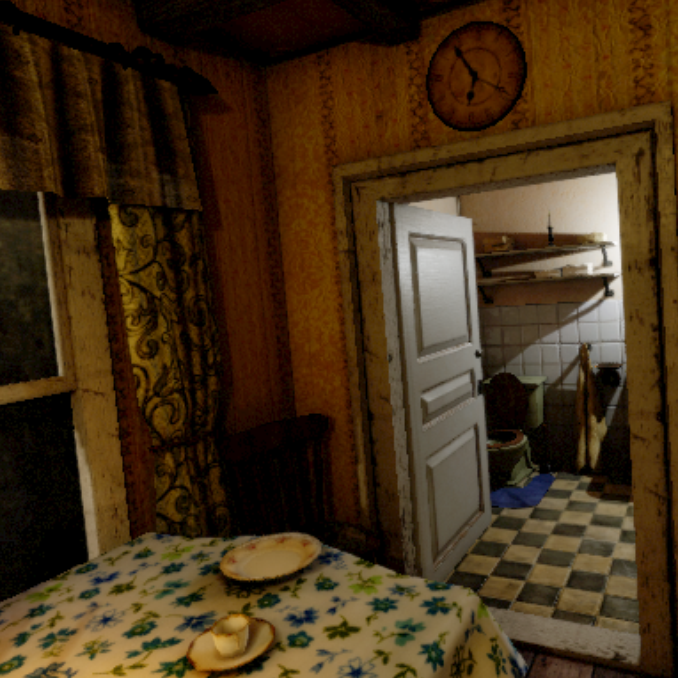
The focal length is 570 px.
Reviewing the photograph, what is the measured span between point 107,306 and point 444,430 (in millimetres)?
1891

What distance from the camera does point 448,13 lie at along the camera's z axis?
95.6 inches

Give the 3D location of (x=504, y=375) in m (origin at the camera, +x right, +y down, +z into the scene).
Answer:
(1.46, 0.31, 4.83)

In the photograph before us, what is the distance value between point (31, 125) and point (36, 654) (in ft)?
4.72

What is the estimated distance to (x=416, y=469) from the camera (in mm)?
2937

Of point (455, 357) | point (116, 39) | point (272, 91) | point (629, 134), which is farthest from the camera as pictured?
point (455, 357)

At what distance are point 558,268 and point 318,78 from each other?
2.75 m

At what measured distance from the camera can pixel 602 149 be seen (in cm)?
213

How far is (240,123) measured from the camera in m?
2.86

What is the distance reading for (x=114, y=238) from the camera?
6.99 ft

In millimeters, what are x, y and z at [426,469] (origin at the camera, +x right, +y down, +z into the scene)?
(490, 707, 3077)

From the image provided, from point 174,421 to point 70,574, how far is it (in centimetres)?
59

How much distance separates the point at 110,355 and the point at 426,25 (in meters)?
1.93

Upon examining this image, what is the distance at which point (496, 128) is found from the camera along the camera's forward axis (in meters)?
2.37

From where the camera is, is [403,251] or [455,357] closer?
[403,251]

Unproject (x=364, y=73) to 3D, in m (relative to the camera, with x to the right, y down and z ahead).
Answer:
(0.13, -1.27, 2.69)

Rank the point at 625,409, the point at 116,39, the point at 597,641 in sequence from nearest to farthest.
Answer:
the point at 116,39 → the point at 597,641 → the point at 625,409

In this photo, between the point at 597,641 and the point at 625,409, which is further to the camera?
the point at 625,409

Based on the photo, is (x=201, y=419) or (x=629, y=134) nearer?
(x=629, y=134)

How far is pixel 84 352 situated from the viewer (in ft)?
7.13

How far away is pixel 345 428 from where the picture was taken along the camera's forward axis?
298cm

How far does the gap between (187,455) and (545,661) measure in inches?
70.5

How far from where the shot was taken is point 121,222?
214 cm
